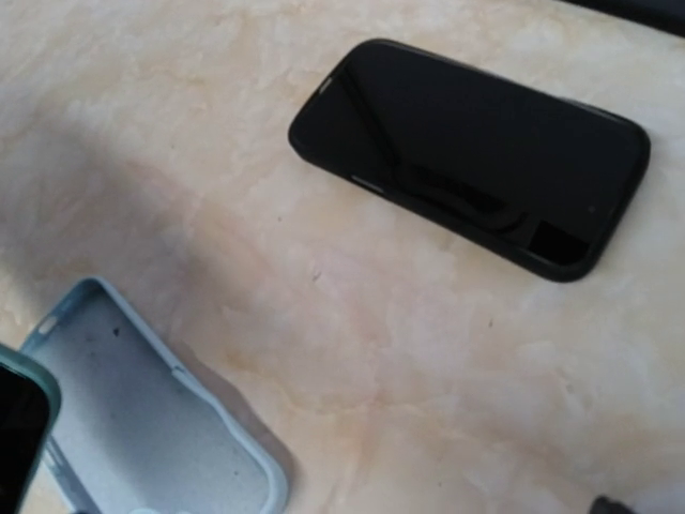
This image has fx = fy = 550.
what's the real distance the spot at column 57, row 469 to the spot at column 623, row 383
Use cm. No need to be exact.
23 cm.

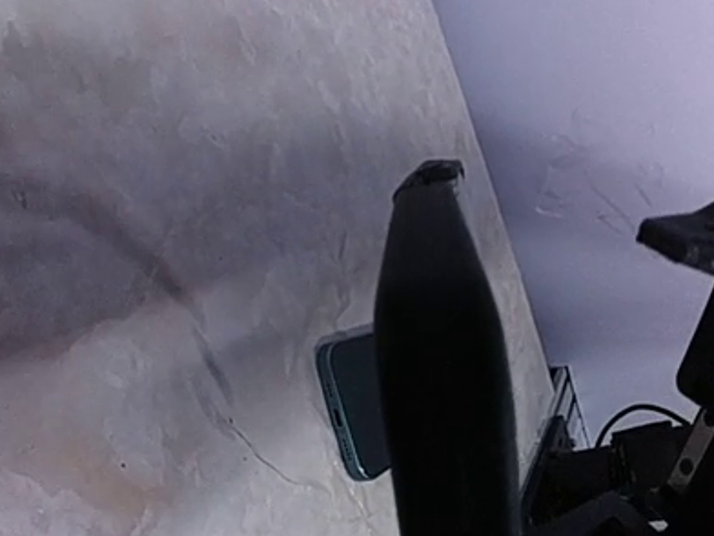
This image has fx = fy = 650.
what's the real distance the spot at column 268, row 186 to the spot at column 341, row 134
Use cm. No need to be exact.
10 cm.

